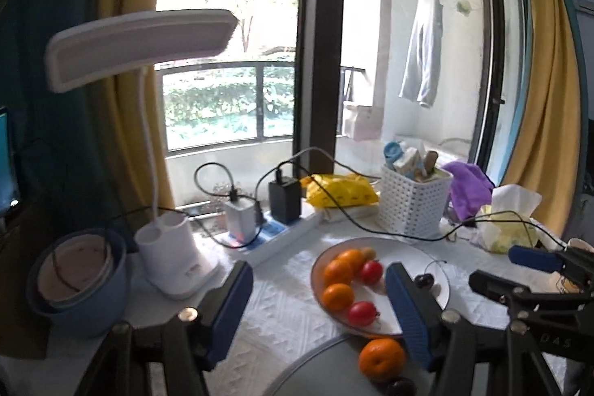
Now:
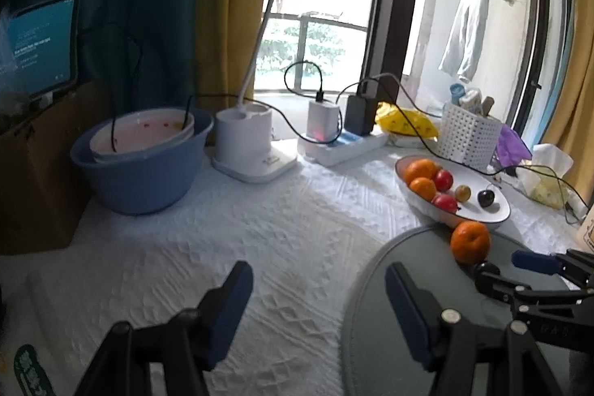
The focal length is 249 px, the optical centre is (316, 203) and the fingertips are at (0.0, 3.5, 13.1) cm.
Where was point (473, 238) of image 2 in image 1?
[378, 362]
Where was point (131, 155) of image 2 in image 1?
[69, 301]
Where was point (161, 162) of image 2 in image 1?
[93, 300]
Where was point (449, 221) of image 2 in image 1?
[363, 333]
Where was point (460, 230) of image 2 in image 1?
[366, 353]
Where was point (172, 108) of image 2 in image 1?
[96, 234]
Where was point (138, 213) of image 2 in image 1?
[88, 337]
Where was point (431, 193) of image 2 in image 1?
[347, 301]
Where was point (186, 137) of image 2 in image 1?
[106, 276]
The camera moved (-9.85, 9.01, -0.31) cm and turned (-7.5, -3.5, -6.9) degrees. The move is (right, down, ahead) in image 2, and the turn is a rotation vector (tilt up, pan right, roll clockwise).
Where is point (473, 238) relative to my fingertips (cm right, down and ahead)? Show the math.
Match in image 1: (378, 362)
Lens distortion: too large to triangulate
Depth by eye ≈ 20.3 cm
Right of the camera ≈ 15.0 cm
Down from the camera ≈ 3.3 cm
Offset = (right, down, depth) - fingertips = (15.0, 3.3, 20.3) - (0.0, 3.5, 13.1) = (15.0, -0.2, 7.2) cm
Is that point where the fingertips would close? no
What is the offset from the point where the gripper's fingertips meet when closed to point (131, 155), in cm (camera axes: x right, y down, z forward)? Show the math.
Match in image 1: (69, 301)
Lens distortion: too large to triangulate
Depth by eye ≈ 15.7 cm
Right of the camera ≈ -15.0 cm
Down from the camera ≈ -3.9 cm
Offset = (right, down, depth) - fingertips = (-15.0, -3.9, 15.7) - (0.0, 3.5, 13.1) = (-15.0, -7.4, 2.6) cm
Is that point where the fingertips would close? no
